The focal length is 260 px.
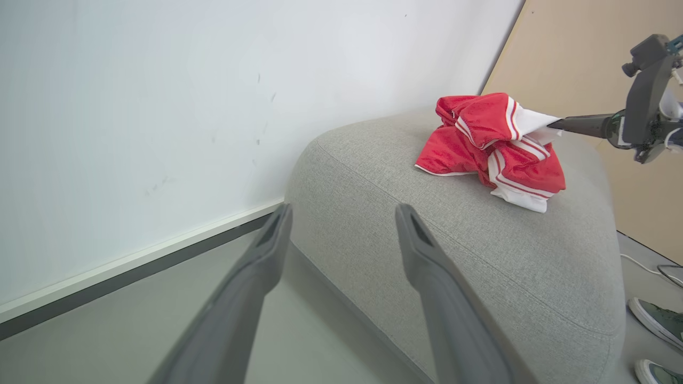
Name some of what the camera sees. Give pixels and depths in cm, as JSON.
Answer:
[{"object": "white wall", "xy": [134, 107], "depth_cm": 35.5}]

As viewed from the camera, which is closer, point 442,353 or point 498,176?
point 442,353

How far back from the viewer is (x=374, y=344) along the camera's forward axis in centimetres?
52.7

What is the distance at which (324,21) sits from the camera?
1.641 feet

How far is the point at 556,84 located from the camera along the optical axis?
3.879ft

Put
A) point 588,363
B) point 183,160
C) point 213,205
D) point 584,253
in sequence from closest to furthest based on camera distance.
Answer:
point 588,363
point 584,253
point 183,160
point 213,205

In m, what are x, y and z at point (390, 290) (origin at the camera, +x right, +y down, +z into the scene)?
(0.072, 0.135, 0.393)

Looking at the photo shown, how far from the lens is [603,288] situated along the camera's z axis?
0.305m

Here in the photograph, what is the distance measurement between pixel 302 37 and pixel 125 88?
12.22 inches

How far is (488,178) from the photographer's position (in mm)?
391

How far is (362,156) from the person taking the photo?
0.432 meters

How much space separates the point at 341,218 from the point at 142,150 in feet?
1.087

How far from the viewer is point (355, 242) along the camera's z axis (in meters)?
0.418

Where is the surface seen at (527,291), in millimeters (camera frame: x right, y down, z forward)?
(221, 107, 302)

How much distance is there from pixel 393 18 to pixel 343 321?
2.389 ft

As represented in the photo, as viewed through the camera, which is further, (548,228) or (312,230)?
(312,230)

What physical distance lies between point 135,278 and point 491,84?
1.629 meters

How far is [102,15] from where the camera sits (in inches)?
11.09
